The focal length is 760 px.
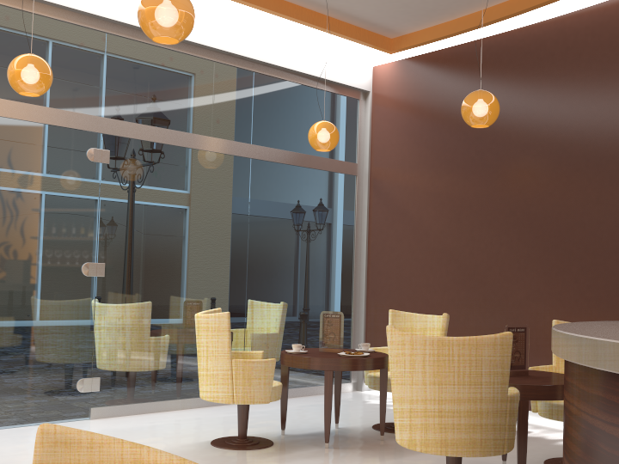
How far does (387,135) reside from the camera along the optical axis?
8.75m

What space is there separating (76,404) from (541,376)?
12.8 feet

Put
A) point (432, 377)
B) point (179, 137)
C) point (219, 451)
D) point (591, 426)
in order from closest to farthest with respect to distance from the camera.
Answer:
point (591, 426) < point (432, 377) < point (219, 451) < point (179, 137)

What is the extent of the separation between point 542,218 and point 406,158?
1919 mm

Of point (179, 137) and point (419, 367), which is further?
point (179, 137)

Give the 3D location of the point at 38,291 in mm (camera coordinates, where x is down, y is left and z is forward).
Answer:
(495, 2240, 6365)

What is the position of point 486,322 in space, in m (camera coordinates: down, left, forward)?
(0.90, -1.76, 7.54)

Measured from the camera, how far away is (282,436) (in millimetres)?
6094

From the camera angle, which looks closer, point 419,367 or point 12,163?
point 419,367

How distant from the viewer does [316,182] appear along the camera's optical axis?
847 cm

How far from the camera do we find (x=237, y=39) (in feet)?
25.2

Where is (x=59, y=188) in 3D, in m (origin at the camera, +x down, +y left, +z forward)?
(-0.37, 2.11, 6.51)

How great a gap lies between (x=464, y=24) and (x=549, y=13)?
2.87ft

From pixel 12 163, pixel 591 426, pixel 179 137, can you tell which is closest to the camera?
pixel 591 426

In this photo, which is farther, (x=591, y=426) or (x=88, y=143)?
(x=88, y=143)

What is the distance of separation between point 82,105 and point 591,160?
4.49 meters

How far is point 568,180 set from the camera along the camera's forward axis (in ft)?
22.6

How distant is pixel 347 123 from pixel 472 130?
1594 mm

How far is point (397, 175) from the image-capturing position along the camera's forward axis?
338 inches

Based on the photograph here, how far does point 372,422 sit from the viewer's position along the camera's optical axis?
269 inches

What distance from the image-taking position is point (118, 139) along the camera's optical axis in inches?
271

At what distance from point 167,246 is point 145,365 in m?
1.12

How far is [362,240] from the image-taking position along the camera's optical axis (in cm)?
890
